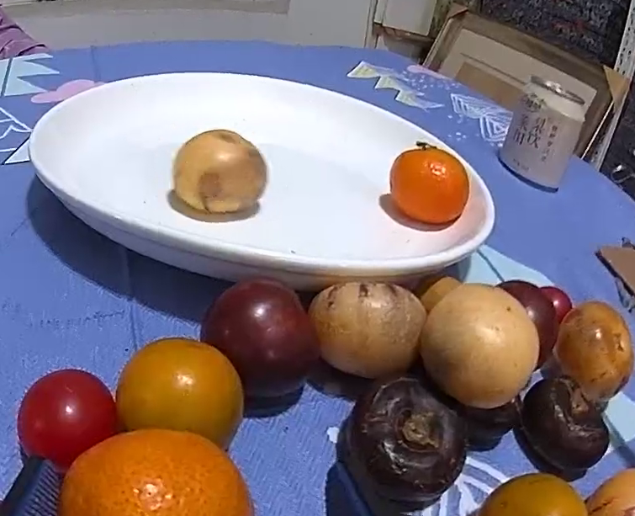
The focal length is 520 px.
Prompt: From the camera's viewpoint, is the spot at (57, 1) closer in than the spot at (478, 200)? Return a boolean.
Response: false

Prompt: Say which is nearer to the lens: the spot at (515, 32) or the spot at (112, 381).
Response: the spot at (112, 381)

Prompt: What is the depth value of the spot at (408, 370)?
Response: about 17.4 centimeters

Prompt: Under 10 centimeters from the camera, the spot at (539, 323)? Return a boolean.
Response: false

Prompt: What's the camera depth reading for the spot at (553, 393)?
Response: about 18.2 centimeters

Prompt: In three-dimensional space, how far apart are the spot at (539, 323) and the spot at (515, 32)?
Response: about 142.4 centimeters

